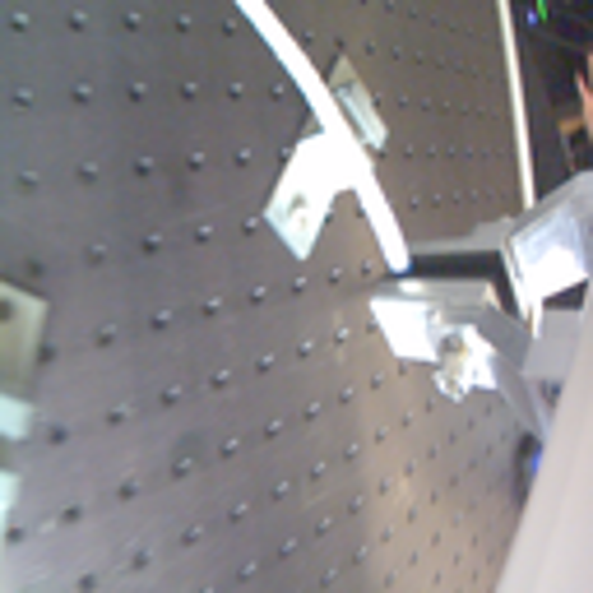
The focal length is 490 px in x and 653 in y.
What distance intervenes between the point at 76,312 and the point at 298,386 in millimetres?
110

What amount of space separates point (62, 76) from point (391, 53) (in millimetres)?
198

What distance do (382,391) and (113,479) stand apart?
0.155 metres

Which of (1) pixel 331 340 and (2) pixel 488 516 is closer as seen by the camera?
(1) pixel 331 340

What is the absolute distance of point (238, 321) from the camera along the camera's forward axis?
217mm

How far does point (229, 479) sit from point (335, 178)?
12.1cm

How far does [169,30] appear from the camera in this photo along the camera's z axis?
0.647 ft

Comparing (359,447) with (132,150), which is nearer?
(132,150)

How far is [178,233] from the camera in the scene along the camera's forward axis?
0.656 feet

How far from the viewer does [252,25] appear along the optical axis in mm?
224

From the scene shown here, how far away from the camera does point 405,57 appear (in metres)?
0.293

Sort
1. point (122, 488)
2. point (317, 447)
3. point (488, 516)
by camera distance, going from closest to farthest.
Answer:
point (122, 488) → point (317, 447) → point (488, 516)

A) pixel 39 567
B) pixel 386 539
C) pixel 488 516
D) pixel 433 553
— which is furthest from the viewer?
pixel 488 516

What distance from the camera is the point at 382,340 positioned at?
0.899 feet

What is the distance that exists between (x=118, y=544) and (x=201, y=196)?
116mm

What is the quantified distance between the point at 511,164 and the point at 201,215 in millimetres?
288

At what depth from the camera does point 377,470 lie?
10.67 inches

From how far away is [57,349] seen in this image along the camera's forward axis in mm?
169

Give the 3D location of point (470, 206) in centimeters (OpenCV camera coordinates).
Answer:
(12.9, -4.9, 33.4)

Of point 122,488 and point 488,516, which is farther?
point 488,516

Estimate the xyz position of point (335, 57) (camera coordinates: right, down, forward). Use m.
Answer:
(0.024, -0.099, 0.256)

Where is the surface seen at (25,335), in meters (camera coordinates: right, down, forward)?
(-0.097, 0.011, 0.160)

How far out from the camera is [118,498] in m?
0.181
